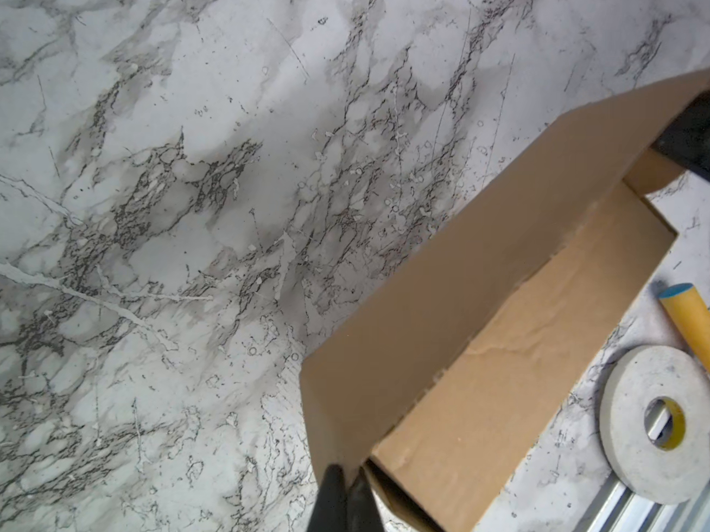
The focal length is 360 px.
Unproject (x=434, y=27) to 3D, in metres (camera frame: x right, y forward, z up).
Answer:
(0.068, 0.326, 0.193)

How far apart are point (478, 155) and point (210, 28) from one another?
23.5 cm

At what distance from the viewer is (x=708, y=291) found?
1.167 ft

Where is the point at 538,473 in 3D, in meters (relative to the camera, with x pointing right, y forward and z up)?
(0.147, 0.295, -0.157)

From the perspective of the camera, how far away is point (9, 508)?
215mm

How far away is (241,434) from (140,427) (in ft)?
0.220

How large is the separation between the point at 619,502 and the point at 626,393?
3.45 inches

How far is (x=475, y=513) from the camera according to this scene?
0.126 m

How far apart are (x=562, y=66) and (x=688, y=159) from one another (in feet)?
0.874

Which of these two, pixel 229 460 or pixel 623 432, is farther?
pixel 623 432

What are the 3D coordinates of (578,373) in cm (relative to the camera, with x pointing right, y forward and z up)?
(8.9, 14.7, -4.0)

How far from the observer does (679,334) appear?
1.121 ft

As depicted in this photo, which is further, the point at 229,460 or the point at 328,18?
the point at 328,18

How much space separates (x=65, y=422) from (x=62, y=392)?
0.018m

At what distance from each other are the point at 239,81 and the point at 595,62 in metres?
0.328

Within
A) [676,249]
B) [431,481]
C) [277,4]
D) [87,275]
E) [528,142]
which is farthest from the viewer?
[676,249]

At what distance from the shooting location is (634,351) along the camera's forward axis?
321mm

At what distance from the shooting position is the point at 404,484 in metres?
0.121

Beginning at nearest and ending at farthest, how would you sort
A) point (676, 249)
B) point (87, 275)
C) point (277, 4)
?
point (87, 275) < point (277, 4) < point (676, 249)

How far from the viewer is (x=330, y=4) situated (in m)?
0.307

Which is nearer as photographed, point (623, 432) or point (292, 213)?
point (292, 213)

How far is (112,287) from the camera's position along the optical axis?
0.244 m

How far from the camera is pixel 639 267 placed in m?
0.164
